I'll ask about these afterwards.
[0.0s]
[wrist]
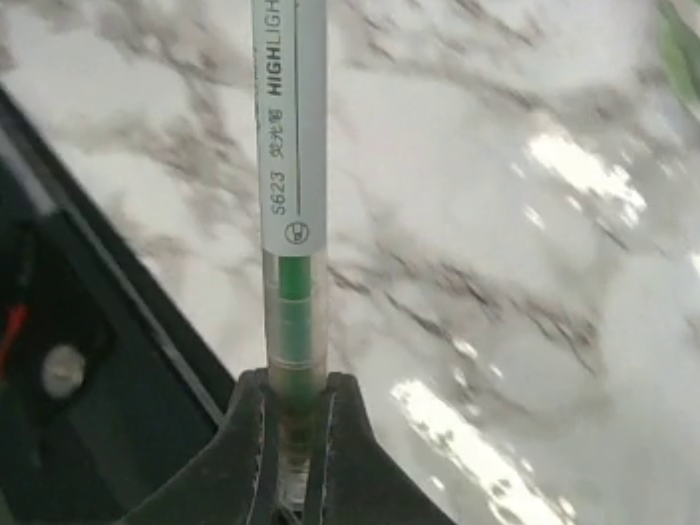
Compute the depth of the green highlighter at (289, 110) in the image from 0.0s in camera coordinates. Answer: Looks like 107 mm.
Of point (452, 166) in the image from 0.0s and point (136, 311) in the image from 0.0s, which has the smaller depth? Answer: Point (452, 166) in the image from 0.0s sits closer.
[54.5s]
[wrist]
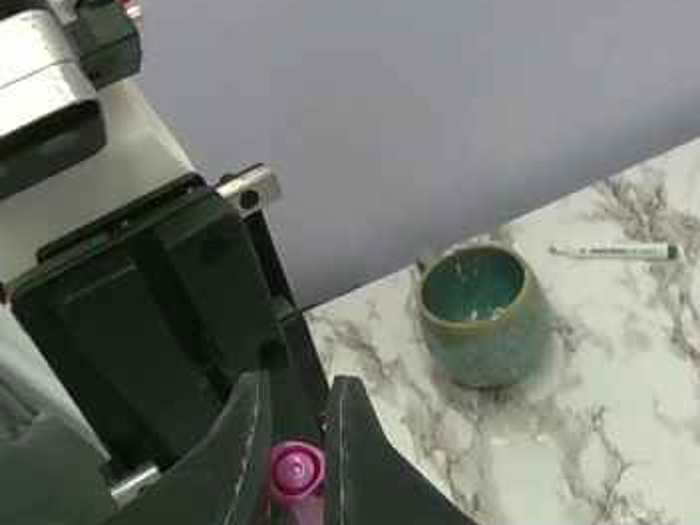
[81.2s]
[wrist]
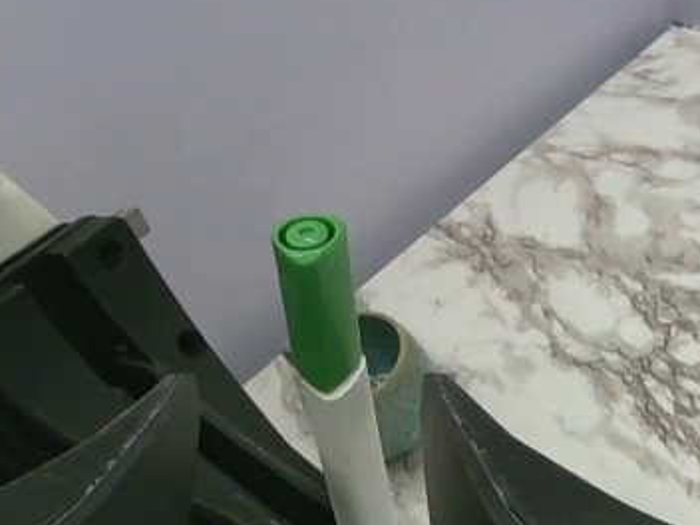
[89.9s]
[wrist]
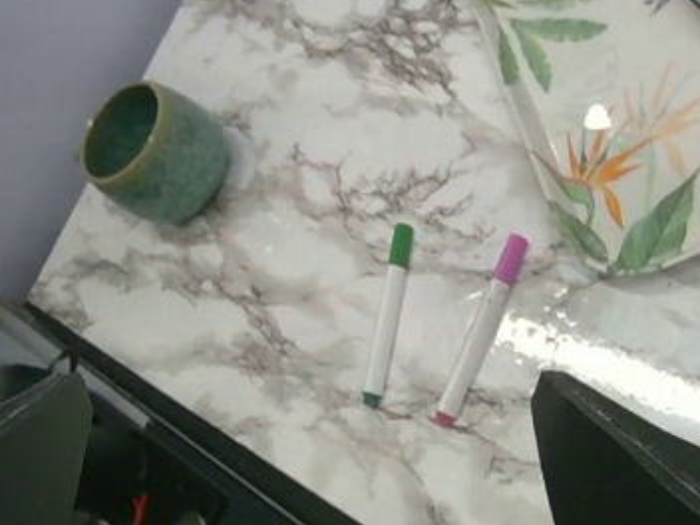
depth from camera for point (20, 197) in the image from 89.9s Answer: The depth is 767 mm.
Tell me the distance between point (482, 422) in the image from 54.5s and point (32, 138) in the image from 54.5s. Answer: Around 517 mm.
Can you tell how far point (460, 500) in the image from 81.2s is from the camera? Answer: Depth: 98 mm.
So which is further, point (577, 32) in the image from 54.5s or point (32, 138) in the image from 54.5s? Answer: The farther one is point (577, 32) in the image from 54.5s.
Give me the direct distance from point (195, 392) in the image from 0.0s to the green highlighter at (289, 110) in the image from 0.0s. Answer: roughly 278 mm
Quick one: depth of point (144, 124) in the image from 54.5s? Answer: That's 204 mm.
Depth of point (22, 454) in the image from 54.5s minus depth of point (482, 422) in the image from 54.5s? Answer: 161 mm more distance.
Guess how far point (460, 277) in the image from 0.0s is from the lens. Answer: About 306 mm.
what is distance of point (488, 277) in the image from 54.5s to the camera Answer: That's 654 mm.
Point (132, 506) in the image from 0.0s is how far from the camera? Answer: Close to 363 mm.
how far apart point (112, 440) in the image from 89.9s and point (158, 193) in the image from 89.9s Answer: Approximately 192 mm.
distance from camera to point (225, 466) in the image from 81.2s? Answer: About 203 mm from the camera.
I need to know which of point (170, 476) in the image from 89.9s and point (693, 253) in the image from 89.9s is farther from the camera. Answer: Point (170, 476) in the image from 89.9s, it's more distant.
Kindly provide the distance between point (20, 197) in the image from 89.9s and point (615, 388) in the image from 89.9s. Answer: The distance is about 598 mm.
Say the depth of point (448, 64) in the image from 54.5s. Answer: It's roughly 707 mm from the lens.
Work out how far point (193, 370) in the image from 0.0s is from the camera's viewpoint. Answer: Approximately 369 mm.
